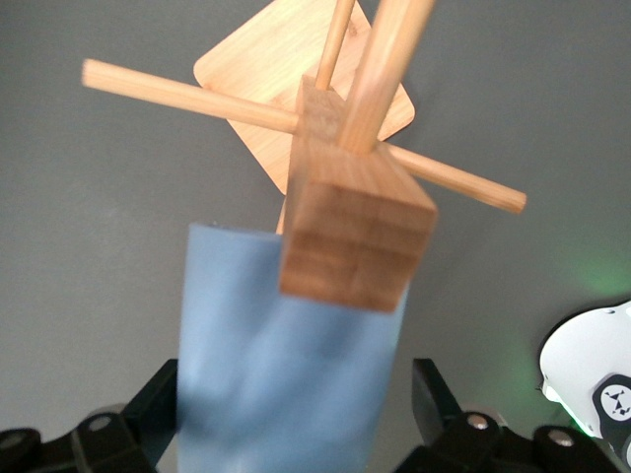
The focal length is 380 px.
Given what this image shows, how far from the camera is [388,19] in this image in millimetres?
86

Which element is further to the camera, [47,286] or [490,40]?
[47,286]

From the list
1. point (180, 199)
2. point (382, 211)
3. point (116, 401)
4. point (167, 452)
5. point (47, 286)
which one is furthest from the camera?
point (167, 452)

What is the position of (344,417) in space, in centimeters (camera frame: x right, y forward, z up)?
(0.8, 11.7, -5.5)

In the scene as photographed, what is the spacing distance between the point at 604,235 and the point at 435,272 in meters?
0.205

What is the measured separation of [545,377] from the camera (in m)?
0.512

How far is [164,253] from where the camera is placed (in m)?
0.448

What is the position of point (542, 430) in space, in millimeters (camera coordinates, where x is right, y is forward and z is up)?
(59, 100, -51)

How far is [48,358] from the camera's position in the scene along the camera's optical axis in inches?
20.06

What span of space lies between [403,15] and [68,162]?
1.392ft

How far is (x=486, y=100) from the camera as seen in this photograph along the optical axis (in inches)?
15.09

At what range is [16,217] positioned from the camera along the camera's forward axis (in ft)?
1.390

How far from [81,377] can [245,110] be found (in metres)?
0.536

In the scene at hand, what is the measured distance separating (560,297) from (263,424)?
0.498 m

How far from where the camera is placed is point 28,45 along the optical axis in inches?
13.89

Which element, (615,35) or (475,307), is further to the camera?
(475,307)

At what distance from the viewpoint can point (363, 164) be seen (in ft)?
0.292

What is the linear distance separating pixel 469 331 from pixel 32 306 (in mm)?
565

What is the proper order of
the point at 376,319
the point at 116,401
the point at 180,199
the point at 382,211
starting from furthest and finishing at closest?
the point at 116,401 → the point at 180,199 → the point at 376,319 → the point at 382,211

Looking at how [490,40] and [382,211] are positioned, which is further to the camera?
[490,40]

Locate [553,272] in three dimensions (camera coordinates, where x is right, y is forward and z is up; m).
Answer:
(0.294, 0.473, -0.043)

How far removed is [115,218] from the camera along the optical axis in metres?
0.427

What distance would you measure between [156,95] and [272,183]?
0.280m
